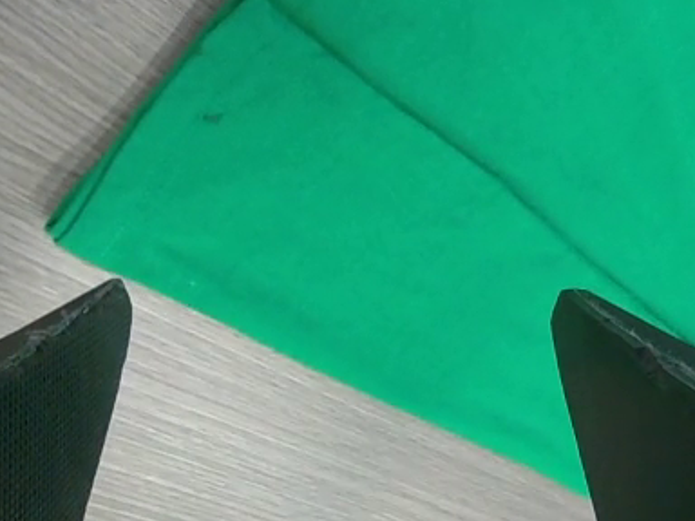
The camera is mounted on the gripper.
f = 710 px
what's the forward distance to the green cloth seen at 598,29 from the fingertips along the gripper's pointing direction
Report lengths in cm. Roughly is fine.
15 centimetres.

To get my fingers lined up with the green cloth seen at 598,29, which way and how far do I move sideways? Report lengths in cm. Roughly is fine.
Right: 10 centimetres.

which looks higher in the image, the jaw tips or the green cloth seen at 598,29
The green cloth seen at 598,29.

